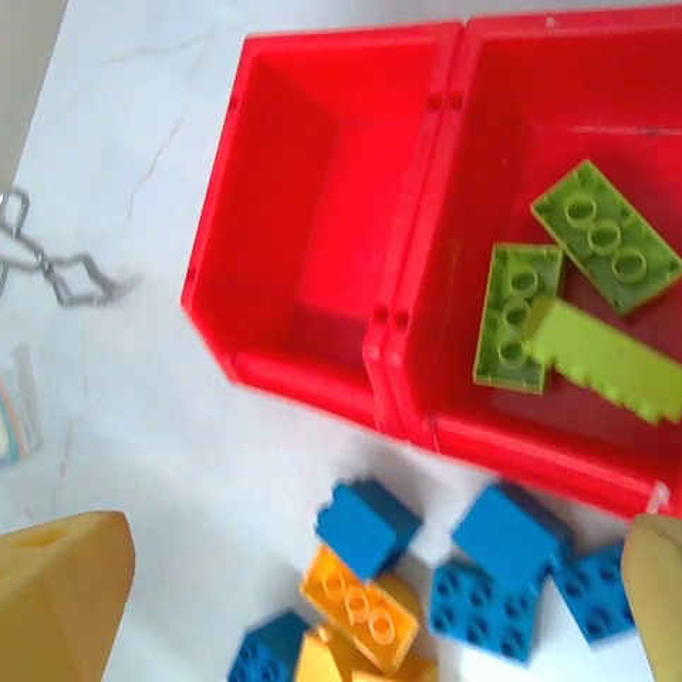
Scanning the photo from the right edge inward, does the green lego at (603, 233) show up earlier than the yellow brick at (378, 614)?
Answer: Yes.
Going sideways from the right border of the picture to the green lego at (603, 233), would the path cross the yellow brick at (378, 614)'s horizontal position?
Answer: No.
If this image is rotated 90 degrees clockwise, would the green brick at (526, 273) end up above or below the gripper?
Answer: Below.
